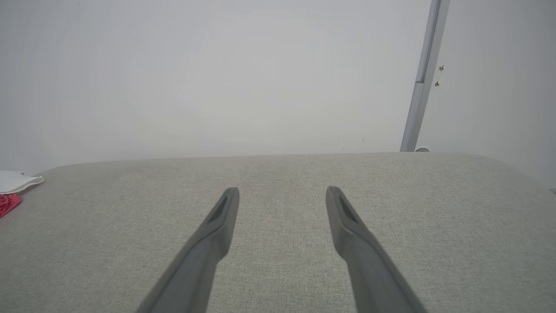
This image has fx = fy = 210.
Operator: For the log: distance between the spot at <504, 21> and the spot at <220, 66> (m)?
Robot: ~0.668 m
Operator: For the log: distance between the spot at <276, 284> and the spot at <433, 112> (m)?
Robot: ~0.607 m
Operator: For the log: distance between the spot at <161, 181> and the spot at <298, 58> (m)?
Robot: ~0.391 m
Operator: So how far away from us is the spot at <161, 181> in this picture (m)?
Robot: ~0.382 m
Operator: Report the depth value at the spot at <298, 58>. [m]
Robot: ~0.499 m
